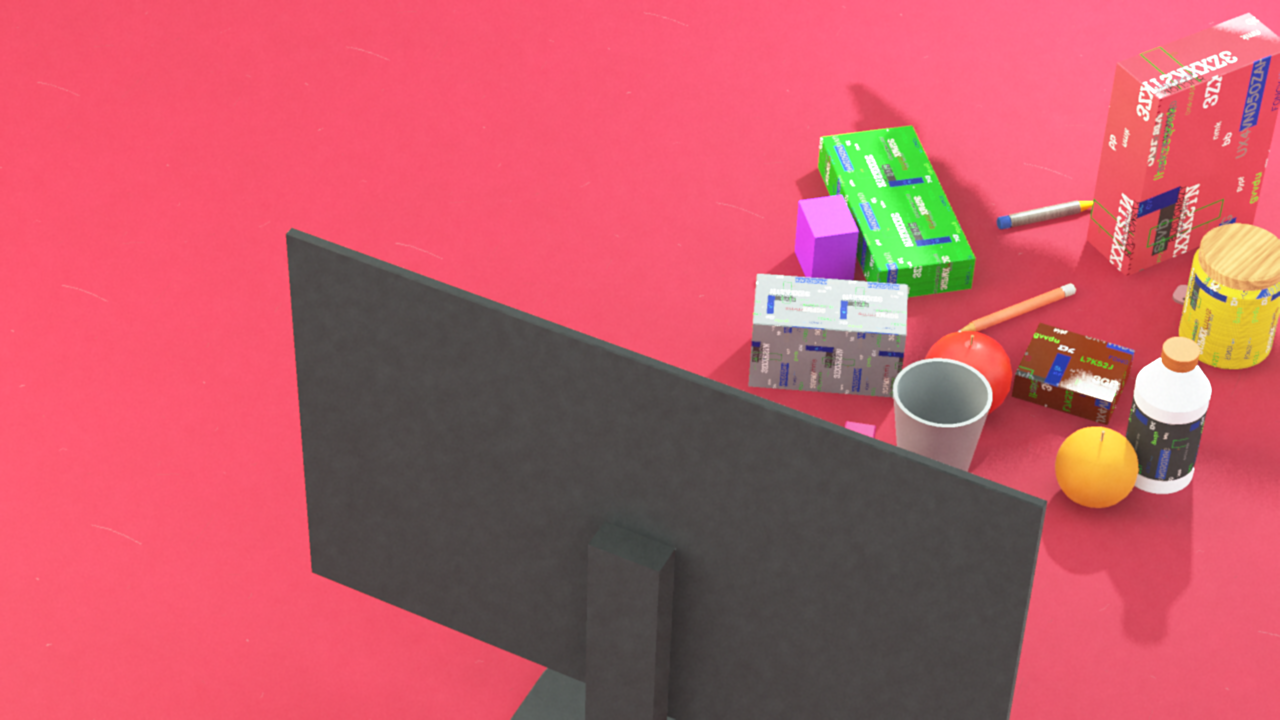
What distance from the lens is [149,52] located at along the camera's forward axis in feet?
9.384

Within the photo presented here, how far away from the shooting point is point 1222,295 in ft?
8.217

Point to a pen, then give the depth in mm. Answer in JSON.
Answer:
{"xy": [1020, 308], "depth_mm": 2603}

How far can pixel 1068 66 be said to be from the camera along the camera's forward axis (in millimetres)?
2881

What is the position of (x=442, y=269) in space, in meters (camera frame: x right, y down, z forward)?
(-0.180, -0.082, 2.636)

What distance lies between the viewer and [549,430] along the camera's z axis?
1993 millimetres

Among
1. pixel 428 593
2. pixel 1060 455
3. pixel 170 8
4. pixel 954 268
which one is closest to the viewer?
pixel 428 593

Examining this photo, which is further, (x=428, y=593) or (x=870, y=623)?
(x=428, y=593)

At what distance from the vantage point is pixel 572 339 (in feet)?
6.314

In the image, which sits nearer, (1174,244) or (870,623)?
(870,623)

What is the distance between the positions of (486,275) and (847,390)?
1.157ft

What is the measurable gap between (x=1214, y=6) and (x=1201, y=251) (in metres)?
0.528

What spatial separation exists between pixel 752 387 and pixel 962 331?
0.189 meters

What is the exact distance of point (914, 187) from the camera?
2.678 m

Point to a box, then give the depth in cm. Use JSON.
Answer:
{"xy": [897, 211], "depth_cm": 265.2}

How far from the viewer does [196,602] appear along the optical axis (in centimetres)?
233.3

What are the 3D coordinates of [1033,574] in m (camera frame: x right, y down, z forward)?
(0.254, 0.138, 1.867)

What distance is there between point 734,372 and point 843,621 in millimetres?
598

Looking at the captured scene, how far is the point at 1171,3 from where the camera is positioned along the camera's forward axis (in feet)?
9.722
